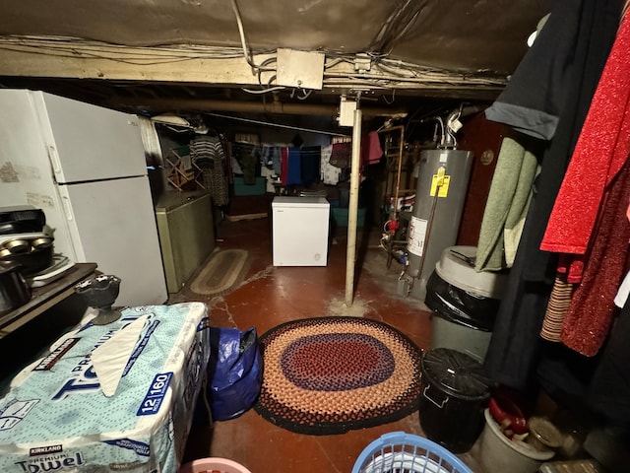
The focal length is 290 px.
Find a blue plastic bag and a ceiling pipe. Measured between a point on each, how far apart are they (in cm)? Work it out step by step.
Blue plastic bag: pixel (233, 371), depth ≈ 165.2 cm
Ceiling pipe: pixel (250, 106), depth ≈ 308.3 cm
Offset across the image ≈ 214.4 cm
Depth offset = 308.3 − 165.2 = 143.1 cm
Total distance = √(offset across the image² + depth offset²) = √(214.4² + 143.1²) = 257.8 cm
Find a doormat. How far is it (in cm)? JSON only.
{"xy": [337, 375], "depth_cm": 197.5}
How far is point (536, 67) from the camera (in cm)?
98.7
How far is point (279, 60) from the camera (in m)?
2.052
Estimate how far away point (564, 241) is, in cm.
93.1
